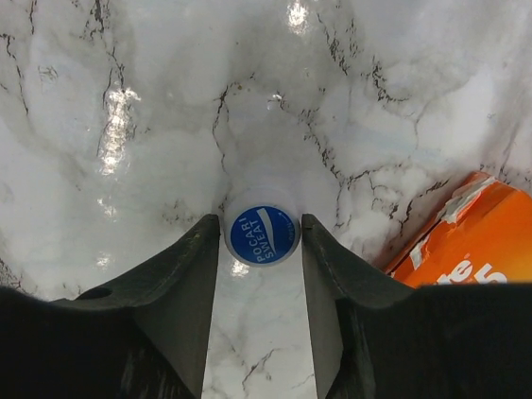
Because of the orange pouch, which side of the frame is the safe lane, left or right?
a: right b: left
b
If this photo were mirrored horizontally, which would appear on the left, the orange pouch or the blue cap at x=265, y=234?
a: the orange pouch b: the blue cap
a
